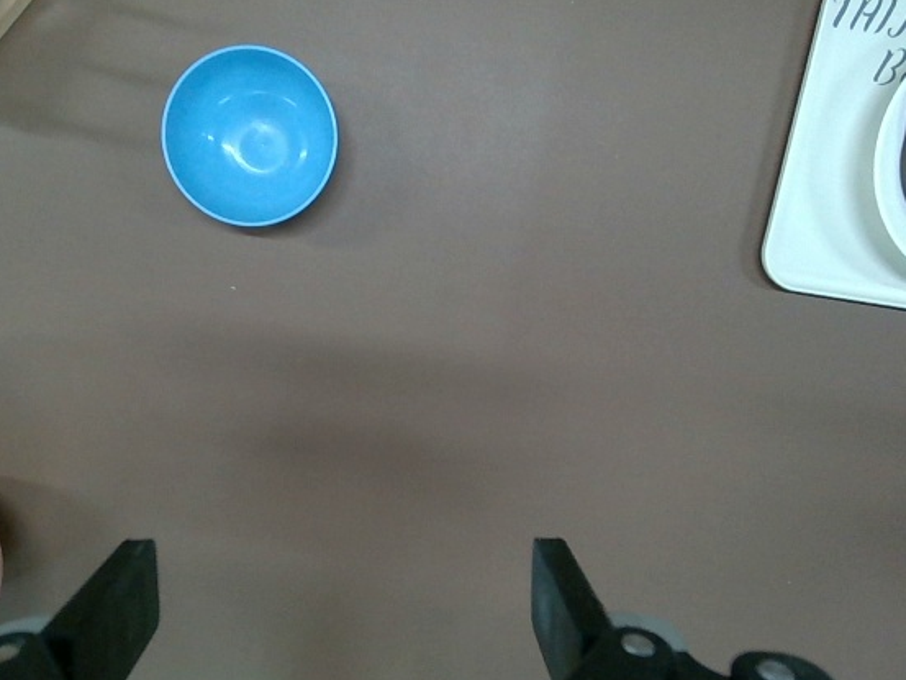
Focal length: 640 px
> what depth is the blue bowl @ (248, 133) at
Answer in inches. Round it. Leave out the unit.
20
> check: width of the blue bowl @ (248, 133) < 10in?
yes
